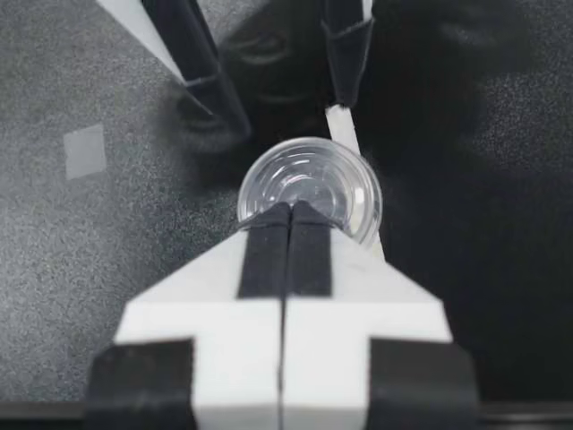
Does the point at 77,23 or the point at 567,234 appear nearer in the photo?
the point at 567,234

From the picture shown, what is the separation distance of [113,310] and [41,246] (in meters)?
0.04

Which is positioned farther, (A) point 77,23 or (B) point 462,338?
(A) point 77,23

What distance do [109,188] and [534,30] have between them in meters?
0.17

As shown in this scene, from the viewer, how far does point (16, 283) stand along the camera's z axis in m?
0.24

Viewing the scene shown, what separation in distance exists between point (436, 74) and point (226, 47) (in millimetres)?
86

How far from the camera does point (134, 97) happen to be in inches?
9.55

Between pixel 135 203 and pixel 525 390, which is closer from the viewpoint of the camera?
pixel 525 390

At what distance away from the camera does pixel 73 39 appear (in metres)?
0.26

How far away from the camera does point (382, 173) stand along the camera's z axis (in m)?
0.21

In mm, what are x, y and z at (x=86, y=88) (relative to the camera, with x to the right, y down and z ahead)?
(-87, -59, 250)

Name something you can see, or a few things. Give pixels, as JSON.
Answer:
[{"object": "cup", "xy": [308, 189]}]

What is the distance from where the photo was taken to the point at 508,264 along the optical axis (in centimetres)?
19.2

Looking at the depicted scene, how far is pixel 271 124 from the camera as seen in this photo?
0.22 metres

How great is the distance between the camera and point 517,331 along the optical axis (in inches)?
7.35

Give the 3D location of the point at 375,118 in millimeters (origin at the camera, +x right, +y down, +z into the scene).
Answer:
(34, -39, 214)

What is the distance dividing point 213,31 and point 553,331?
0.570 ft

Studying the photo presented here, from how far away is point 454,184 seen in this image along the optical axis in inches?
7.96
